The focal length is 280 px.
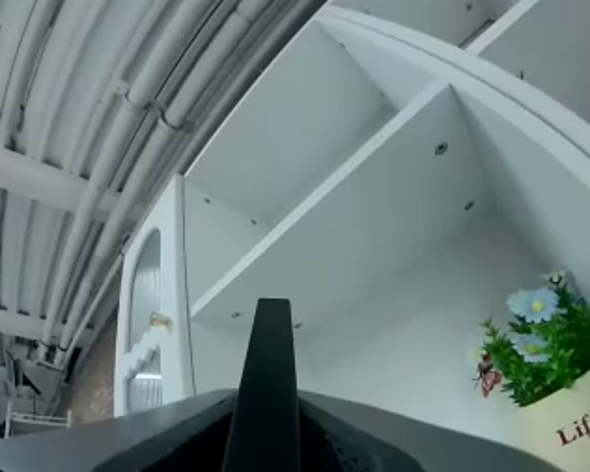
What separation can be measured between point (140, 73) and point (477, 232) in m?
1.14

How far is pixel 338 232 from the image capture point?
0.30 metres

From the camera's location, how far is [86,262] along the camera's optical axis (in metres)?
1.59

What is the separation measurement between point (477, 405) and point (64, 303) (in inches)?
100.75

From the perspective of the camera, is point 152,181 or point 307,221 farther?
point 152,181

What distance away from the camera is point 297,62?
45.7 centimetres

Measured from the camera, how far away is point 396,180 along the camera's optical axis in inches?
10.64

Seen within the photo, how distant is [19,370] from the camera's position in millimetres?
2124

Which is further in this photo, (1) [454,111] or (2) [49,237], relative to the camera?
(2) [49,237]

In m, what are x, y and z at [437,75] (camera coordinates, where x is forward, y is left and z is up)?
(0.214, -0.123, 0.137)

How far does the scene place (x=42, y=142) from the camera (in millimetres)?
1197

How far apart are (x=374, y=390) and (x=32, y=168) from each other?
188.3 centimetres

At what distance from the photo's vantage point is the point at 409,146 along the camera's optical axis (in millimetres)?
244

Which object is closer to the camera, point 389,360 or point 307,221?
point 307,221

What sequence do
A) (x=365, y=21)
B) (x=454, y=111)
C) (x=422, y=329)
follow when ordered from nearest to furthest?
(x=454, y=111) → (x=365, y=21) → (x=422, y=329)

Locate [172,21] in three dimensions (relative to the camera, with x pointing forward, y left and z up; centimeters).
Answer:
(79.3, 40.3, 74.9)

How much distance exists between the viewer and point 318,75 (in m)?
0.48

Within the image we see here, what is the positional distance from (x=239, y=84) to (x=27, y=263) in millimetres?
2212

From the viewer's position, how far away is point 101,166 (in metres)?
1.07

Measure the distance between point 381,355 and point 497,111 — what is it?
352mm

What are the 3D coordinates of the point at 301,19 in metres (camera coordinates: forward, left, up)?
(0.940, -0.038, 0.826)

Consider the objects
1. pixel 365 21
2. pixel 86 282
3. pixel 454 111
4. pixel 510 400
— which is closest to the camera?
pixel 454 111

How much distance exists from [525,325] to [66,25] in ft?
5.84
